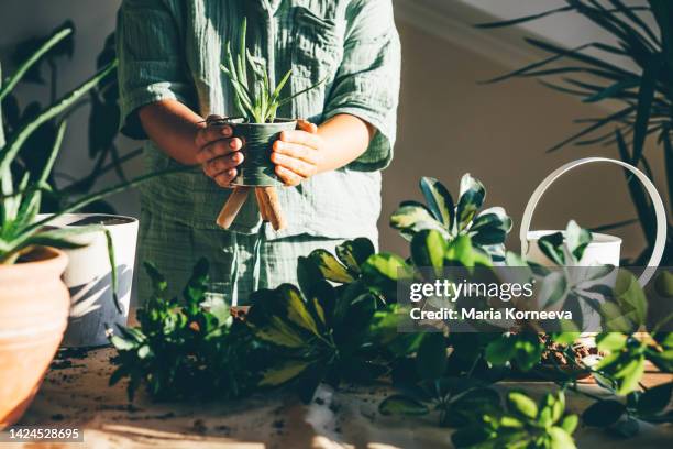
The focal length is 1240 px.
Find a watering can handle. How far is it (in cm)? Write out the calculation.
Location: (638, 175)
Edge pixels: (533, 192), (666, 226)
Size in pixels = sqrt((666 - 533)^2 + (226 - 192)^2) = 137 px
Physical size: about 16.5 cm
Distance from the camera = focal length * physical size / size in pixels = 1240 * 16.5 / 137 = 149.3 cm
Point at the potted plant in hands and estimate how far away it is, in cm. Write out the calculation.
Location: (254, 131)
Edge pixels: (243, 19), (263, 219)
Size in pixels = sqrt((263 - 243)^2 + (219 - 19)^2) = 201 px
Physical size: about 26.4 cm
Distance from the camera = focal length * physical size / size in pixels = 1240 * 26.4 / 201 = 162.9 cm
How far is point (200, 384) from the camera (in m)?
1.363
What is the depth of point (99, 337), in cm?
150.7
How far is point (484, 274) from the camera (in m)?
1.277
